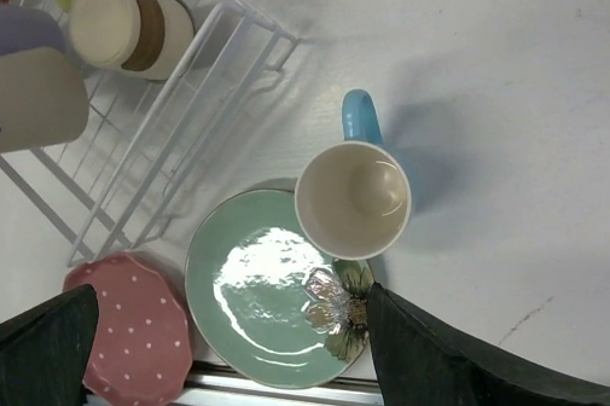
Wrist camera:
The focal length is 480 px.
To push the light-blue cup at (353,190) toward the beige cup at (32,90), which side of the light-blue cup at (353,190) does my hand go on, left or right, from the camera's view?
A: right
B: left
A
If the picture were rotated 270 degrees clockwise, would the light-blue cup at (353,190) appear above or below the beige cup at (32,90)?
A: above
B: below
A
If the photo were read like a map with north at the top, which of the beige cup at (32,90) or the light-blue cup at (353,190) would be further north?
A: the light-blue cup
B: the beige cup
B
